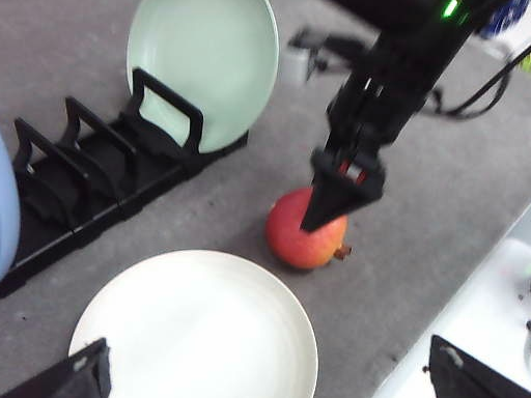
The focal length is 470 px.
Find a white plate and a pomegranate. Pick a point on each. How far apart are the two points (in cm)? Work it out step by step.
White plate: at (210, 337), depth: about 42.6 cm
Pomegranate: at (302, 249), depth: about 45.2 cm
Gap in the image plane: about 11.6 cm
Depth gap = 45.2 - 42.6 = 2.6 cm
Straight-line distance = sqrt(gap in the image plane^2 + depth gap^2) = sqrt(11.6^2 + 2.6^2) = 11.9 cm
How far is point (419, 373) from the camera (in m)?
0.444
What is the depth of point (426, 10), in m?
0.305
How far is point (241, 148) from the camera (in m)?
0.595
